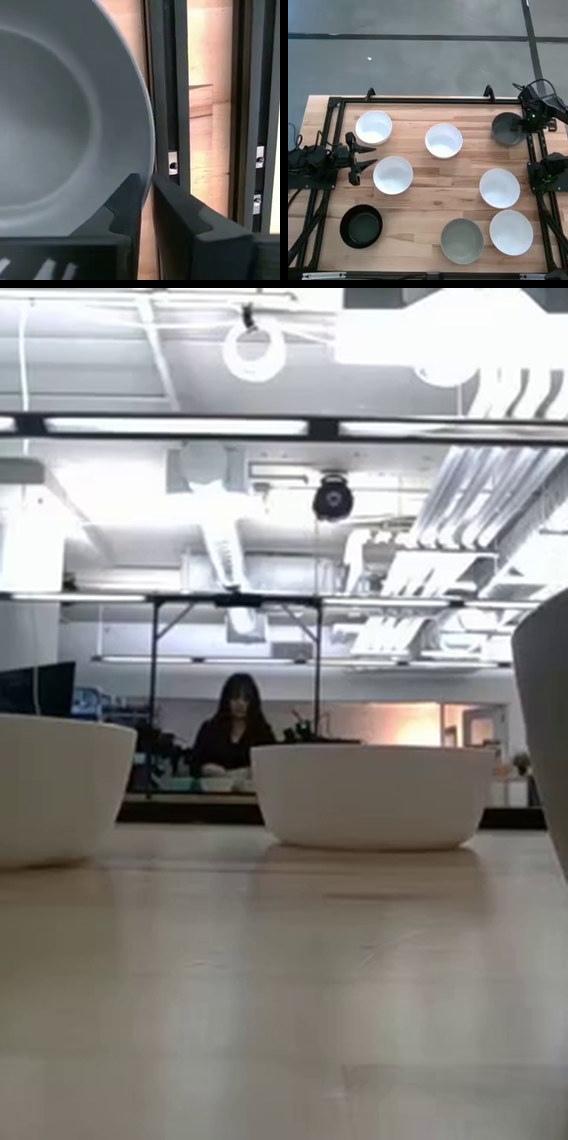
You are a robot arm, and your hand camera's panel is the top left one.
the spot at pixel (75, 189) z distance from camera - 150 millimetres.
range to the spot at pixel (205, 103) - 163 millimetres.
the spot at pixel (131, 204) distance from viewpoint - 75 millimetres.
